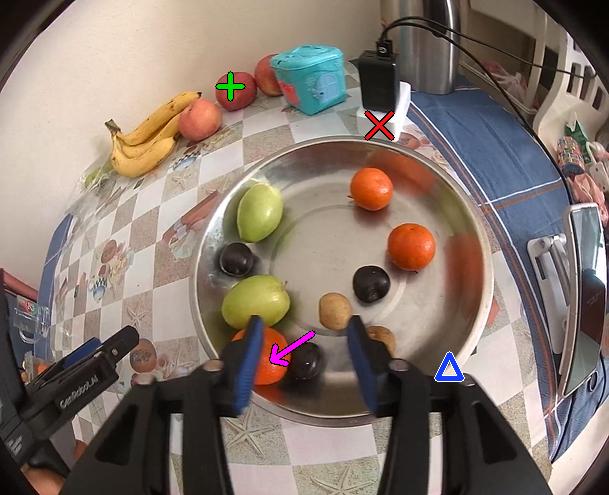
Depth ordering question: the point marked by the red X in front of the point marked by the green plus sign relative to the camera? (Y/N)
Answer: Y
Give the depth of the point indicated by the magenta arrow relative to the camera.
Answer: 5.0 inches
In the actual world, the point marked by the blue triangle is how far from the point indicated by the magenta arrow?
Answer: 4.2 inches
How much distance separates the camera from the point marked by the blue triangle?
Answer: 4.3 inches
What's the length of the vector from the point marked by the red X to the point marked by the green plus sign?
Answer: 9.9 inches
